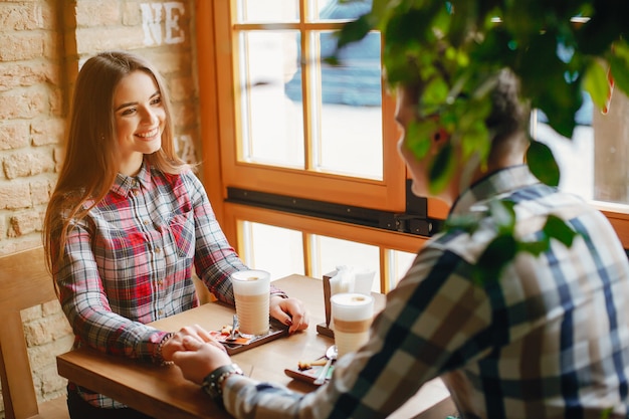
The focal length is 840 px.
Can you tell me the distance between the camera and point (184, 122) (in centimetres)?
297

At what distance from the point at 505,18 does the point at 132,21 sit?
2.22m

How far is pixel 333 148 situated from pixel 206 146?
1.81ft

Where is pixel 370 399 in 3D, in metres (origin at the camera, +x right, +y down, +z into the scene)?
(0.08, 0.28, 1.23)

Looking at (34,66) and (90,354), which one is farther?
(34,66)

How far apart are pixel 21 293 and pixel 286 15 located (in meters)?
1.23

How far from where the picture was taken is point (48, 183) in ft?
8.55

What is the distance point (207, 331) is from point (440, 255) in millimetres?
870

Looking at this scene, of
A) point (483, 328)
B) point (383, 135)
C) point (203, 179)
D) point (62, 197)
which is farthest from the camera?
point (203, 179)

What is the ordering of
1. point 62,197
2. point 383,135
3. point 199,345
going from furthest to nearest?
1. point 383,135
2. point 62,197
3. point 199,345

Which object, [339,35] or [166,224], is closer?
[339,35]

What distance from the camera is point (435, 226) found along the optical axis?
245 cm

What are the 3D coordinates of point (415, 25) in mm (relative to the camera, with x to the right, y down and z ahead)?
(86, -156, 714)

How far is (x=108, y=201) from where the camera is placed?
82.6 inches

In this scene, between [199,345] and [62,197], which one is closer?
[199,345]

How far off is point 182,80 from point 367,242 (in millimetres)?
896

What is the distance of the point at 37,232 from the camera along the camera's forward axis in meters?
2.60

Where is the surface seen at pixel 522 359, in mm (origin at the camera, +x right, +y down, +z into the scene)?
(293, 211, 1183)

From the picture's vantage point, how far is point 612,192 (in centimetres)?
211

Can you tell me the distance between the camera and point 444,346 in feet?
3.87

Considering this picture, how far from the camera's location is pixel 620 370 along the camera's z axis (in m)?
1.27

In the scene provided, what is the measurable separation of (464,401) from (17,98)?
1758 millimetres

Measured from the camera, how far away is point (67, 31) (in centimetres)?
259
